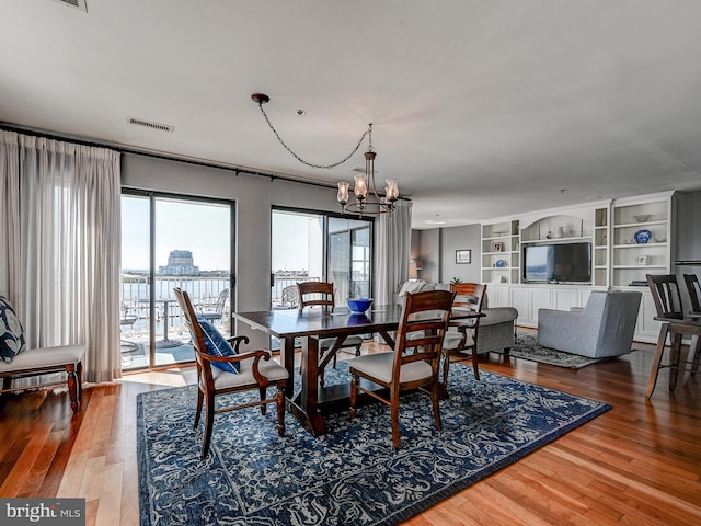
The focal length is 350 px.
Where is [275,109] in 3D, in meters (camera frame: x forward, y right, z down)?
(2.85, -0.62, -1.26)

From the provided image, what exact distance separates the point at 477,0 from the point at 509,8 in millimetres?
182

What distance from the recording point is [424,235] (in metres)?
10.7

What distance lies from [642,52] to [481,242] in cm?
709

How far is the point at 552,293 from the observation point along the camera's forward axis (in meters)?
7.21

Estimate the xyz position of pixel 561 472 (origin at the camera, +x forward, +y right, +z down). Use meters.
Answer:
(2.00, 1.21, 1.21)

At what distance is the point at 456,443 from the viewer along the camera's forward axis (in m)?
2.31

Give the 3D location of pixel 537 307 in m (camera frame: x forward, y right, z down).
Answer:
(7.46, 4.01, 0.95)

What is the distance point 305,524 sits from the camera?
61.7 inches

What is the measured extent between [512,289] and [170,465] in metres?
7.62

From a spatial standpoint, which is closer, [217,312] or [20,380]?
[20,380]

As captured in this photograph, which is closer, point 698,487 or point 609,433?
point 698,487

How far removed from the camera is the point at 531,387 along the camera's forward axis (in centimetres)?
345

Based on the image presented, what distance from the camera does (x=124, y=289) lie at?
13.2ft

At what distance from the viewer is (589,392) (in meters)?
3.33

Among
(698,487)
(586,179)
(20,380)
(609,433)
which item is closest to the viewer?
(698,487)

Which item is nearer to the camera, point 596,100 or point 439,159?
point 596,100

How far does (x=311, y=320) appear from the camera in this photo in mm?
2705

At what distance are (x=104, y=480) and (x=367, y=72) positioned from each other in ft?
9.44

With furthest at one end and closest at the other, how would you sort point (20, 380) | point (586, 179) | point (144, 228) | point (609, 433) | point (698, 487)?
point (586, 179) > point (144, 228) > point (20, 380) > point (609, 433) > point (698, 487)

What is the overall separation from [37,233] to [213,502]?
10.2 ft

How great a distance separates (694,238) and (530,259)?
8.62 ft

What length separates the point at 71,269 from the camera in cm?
343
